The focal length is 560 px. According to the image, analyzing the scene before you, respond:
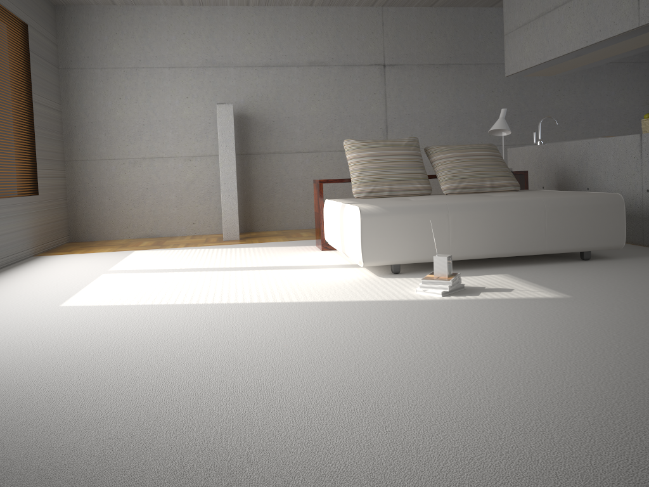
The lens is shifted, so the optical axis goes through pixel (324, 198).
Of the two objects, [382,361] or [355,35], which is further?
[355,35]

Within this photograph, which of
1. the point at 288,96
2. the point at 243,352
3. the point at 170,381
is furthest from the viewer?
the point at 288,96

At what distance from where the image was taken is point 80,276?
4.70 metres

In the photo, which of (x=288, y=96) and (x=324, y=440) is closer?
(x=324, y=440)

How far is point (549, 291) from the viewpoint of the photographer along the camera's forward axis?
3.41 meters

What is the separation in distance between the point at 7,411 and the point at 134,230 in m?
5.91

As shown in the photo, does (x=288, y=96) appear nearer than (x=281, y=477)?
No

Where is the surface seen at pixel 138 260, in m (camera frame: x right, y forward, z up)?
(-1.82, 5.47, -0.61)

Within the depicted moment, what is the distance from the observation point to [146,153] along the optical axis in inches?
300

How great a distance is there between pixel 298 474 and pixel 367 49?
7.24 m

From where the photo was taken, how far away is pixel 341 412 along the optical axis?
1802 mm

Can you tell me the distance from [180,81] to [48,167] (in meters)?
2.04

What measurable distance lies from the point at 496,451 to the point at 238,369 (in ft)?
3.59

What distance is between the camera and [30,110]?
6.50m

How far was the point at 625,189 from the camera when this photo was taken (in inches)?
208

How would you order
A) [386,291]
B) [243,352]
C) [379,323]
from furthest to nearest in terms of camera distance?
1. [386,291]
2. [379,323]
3. [243,352]

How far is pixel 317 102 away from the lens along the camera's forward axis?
7.98 meters

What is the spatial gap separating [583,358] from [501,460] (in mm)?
926

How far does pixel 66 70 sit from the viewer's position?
7.43 meters

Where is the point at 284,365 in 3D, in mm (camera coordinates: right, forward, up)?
(-163, 2273, -677)

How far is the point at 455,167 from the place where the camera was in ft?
18.1

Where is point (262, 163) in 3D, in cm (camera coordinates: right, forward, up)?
(-88, 788, 50)

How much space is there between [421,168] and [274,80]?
3165 millimetres
